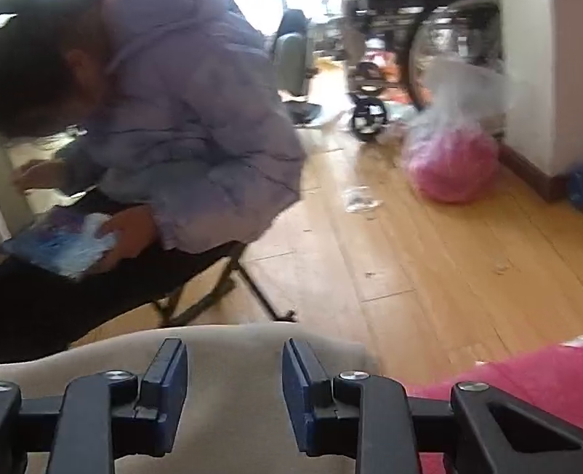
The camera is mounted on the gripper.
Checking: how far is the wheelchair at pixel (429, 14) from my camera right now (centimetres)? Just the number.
151
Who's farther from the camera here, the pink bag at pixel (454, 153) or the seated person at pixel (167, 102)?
pink bag
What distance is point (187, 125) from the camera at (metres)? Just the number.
0.79
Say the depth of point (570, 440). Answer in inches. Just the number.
3
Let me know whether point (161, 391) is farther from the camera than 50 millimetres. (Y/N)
Y
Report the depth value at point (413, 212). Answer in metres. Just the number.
1.45
